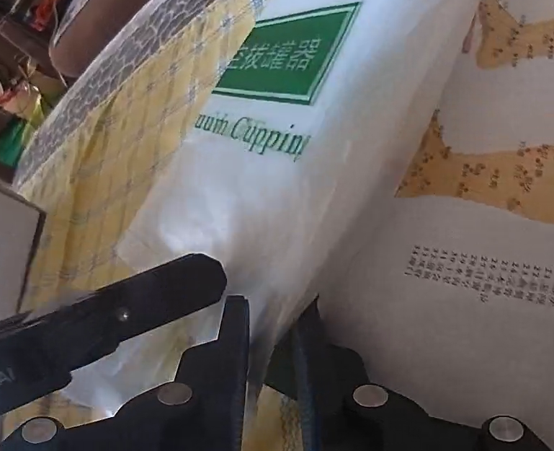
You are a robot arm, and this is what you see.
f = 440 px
Quick sanity check: the surface at [150, 351] more than 10 cm out from the camera?
A. No
B. Yes
Answer: B. Yes
Which one is closer up, the surface at [506, 441] or the surface at [424, 62]?
A. the surface at [506, 441]
B. the surface at [424, 62]
Answer: A. the surface at [506, 441]
What is the depth value of the surface at [320, 423]?
A. 8 cm
B. 21 cm
C. 5 cm
D. 13 cm
Answer: A. 8 cm
